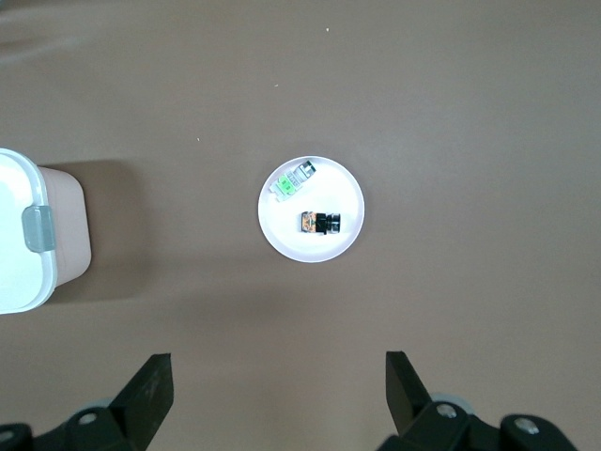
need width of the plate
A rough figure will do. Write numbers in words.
one hundred eighty-four millimetres
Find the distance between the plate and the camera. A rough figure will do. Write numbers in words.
six hundred forty-four millimetres
